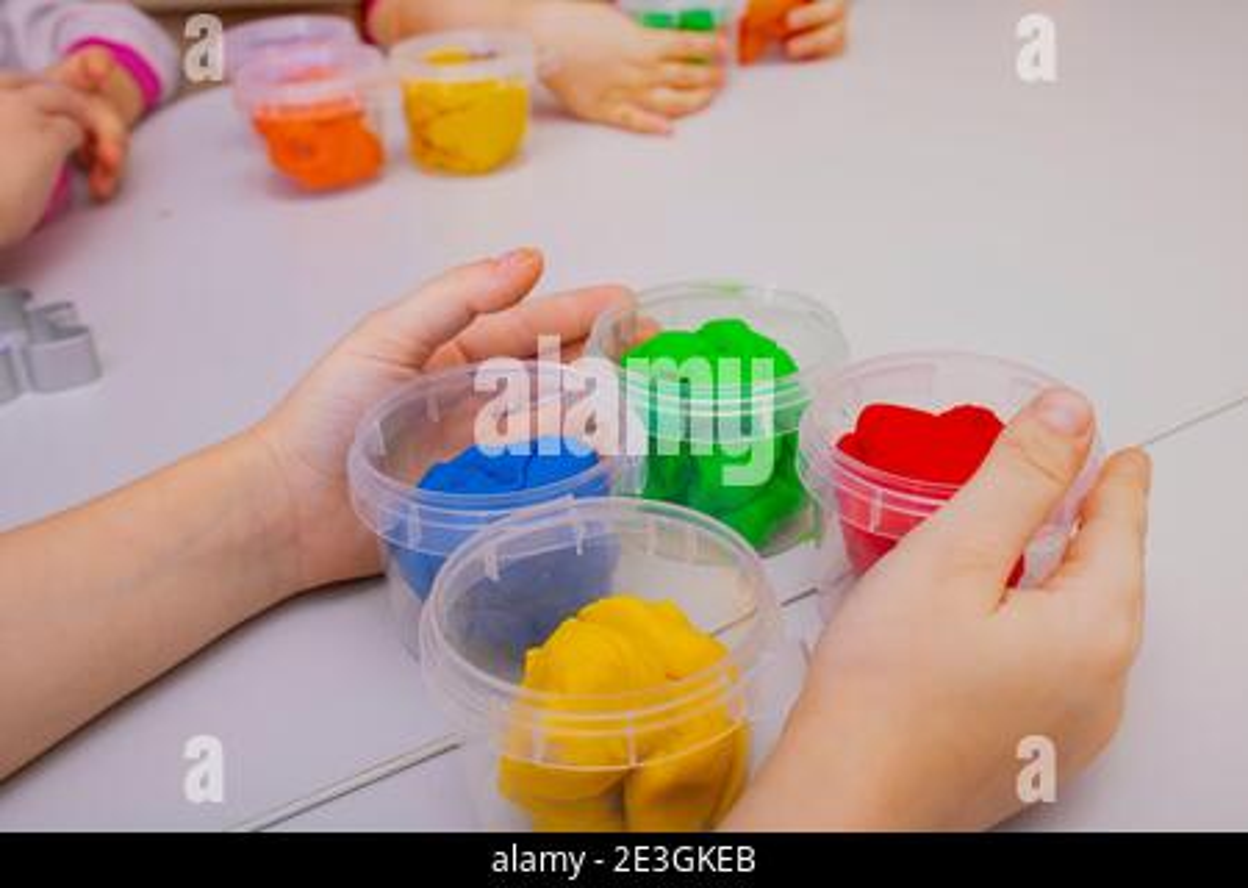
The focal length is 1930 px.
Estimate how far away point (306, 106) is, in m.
0.690
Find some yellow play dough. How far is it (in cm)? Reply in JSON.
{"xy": [619, 756], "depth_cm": 39.1}
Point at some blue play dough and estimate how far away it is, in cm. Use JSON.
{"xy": [497, 481], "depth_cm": 45.6}
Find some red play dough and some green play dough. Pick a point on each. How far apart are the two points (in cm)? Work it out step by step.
Red play dough: at (908, 473), depth ≈ 44.3 cm
Green play dough: at (714, 459), depth ≈ 47.7 cm
Gap in the image plane ≈ 4.3 cm
Depth gap = 47.7 − 44.3 = 3.4 cm
Straight-line distance = √(gap in the image plane² + depth gap²) = √(4.3² + 3.4²) = 5.5 cm
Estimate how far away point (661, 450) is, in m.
0.479
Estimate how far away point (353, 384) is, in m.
0.487
